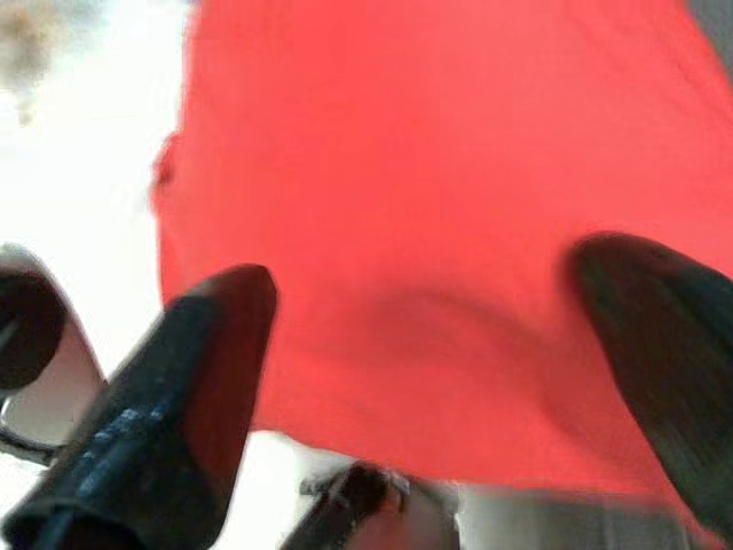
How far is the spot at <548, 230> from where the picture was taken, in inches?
The spot at <548, 230> sits about 4.2 in away.
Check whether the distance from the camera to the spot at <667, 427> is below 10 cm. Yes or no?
yes
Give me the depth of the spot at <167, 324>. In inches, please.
It's 2.6 in away.
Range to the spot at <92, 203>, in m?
The spot at <92, 203> sits about 0.663 m away.
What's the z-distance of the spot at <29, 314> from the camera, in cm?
Roughly 33.1 cm.
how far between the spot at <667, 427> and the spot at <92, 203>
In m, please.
Looks like 0.746 m.
